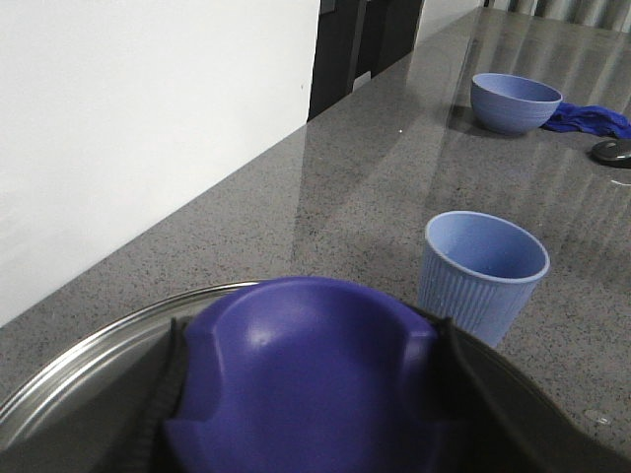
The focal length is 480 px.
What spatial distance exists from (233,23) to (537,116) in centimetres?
52.1

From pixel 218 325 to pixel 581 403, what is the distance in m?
0.36

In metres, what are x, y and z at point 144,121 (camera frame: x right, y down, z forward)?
(-0.149, -0.081, 0.421)

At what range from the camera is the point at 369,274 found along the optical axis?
458 millimetres

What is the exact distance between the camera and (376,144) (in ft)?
2.37

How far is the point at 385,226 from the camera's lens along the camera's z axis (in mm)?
535

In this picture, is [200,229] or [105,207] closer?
[105,207]

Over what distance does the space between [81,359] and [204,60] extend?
0.36 metres

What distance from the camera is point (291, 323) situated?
109 mm

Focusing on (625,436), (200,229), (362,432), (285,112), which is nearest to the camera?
(362,432)

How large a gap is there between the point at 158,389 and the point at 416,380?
0.05 m

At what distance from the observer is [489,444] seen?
7.1cm

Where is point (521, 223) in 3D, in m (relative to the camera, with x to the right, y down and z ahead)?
(0.242, 0.010, 0.575)

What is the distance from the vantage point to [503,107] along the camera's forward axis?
77.3 cm

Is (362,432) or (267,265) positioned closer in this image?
(362,432)

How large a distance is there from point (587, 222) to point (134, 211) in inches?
20.53

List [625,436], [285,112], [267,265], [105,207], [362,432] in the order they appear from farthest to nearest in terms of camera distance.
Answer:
[285,112]
[267,265]
[105,207]
[625,436]
[362,432]

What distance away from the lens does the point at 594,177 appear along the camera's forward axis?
0.71 meters

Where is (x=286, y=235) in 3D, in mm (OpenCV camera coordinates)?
(-31, 21, 496)

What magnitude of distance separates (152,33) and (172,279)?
20.4 centimetres

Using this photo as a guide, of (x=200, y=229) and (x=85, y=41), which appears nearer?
(x=85, y=41)

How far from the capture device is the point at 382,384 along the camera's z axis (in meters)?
0.10

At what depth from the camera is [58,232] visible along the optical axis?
0.38m
